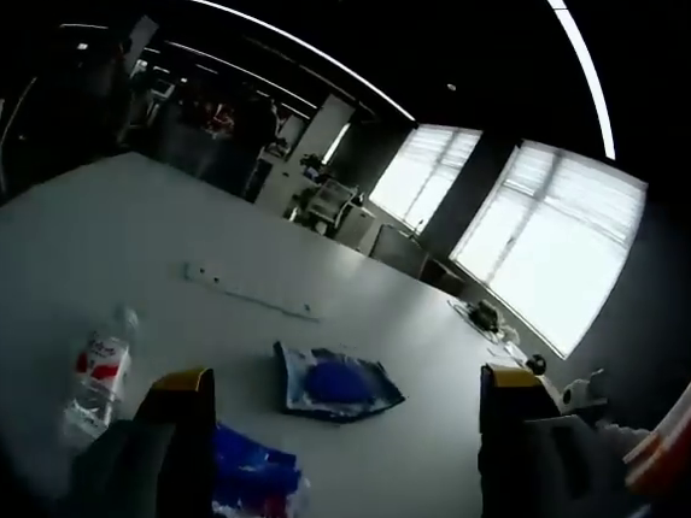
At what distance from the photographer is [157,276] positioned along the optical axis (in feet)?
1.063

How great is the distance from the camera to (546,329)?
1617 millimetres

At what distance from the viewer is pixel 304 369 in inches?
13.52

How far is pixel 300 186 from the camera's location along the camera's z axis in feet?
10.342

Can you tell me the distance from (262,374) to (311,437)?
10.7cm

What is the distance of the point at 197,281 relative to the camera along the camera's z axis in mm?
380

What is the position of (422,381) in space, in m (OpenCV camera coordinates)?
(0.169, 0.269, 0.497)

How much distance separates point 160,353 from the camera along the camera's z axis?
0.227m

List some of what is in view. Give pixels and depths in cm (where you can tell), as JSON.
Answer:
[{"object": "bottle", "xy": [99, 376]}, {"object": "blue pack", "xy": [256, 472]}, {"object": "pouch", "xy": [334, 384], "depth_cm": 34.3}, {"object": "table", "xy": [99, 237]}]

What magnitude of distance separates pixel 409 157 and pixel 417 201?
1.091m

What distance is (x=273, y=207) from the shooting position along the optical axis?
10.000 feet

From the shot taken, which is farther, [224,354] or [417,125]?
[417,125]

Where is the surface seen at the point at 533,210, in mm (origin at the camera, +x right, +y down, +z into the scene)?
(1923, -500, 2056)

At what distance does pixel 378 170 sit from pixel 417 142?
1017mm

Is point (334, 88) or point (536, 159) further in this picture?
point (334, 88)

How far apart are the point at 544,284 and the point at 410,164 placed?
2.990 m

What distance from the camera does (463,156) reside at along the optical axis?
122.56 inches

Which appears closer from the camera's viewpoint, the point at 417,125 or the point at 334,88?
the point at 417,125
